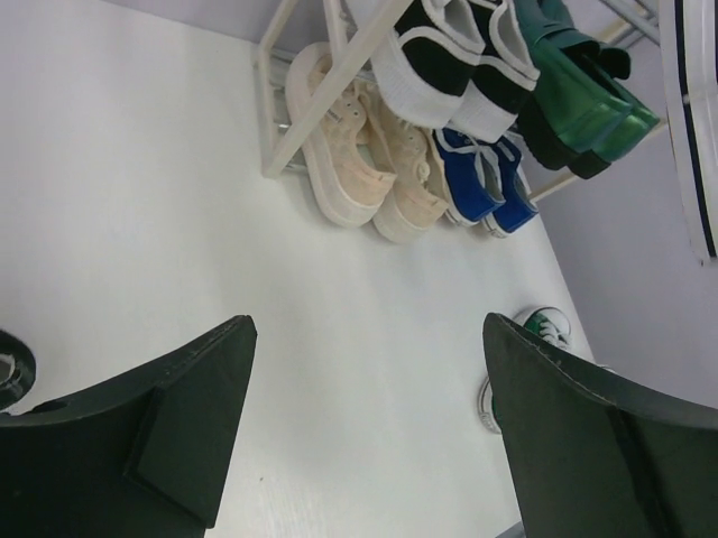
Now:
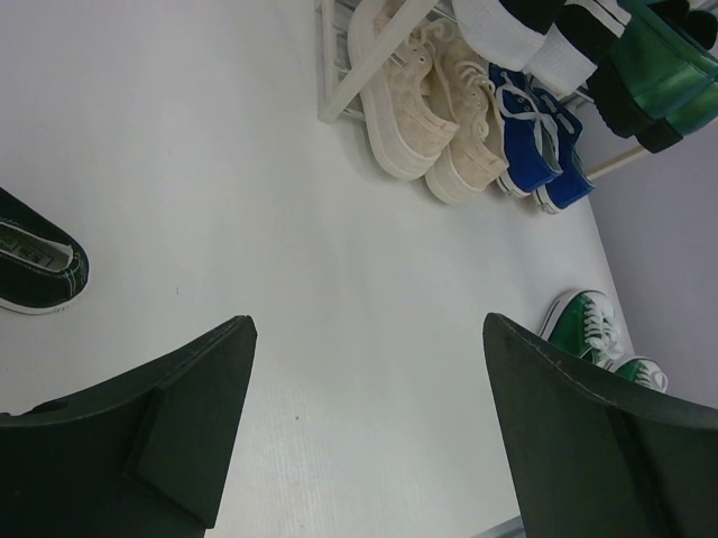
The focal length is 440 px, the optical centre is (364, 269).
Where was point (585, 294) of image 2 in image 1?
[540, 312]
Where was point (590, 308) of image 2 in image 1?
[545, 327]
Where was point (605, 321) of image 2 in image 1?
[560, 338]
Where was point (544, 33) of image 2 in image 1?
[460, 94]
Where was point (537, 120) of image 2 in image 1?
[478, 152]
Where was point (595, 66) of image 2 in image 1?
[515, 115]
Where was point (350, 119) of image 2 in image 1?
[295, 172]
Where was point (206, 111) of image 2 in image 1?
[148, 184]
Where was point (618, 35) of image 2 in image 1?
[531, 89]
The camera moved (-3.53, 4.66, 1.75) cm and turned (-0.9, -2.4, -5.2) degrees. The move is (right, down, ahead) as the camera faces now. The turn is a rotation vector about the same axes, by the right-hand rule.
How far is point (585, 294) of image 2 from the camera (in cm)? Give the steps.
Match in image 1: (540, 312)
Lens distortion: small
Without the rotation = (540, 312) rotated by (0.9, 2.4, 5.2) degrees = (557, 323)
Shift in y = 323 - 294 = 29 px
Pixels from centre = 323 - 269 = 54 px
Depth = (focal length * move down - pixels from centre * move ahead) / shift = (440 * 4.66 - 54 * 1.75) / 29 = (2050.4 - 94.5) / 29 = 1955.9 / 29 = 67.4 cm
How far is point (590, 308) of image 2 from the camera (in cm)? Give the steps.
Match in image 1: (545, 327)
Lens distortion: small
Without the rotation = (545, 327) rotated by (0.9, 2.4, 5.2) degrees = (561, 338)
Shift in y = 338 - 308 = 30 px
Pixels from centre = 338 - 269 = 69 px
Depth = (focal length * move down - pixels from centre * move ahead) / shift = (440 * 4.66 - 69 * 1.75) / 30 = (2050.4 - 120.75) / 30 = 1929.65 / 30 = 64.3 cm
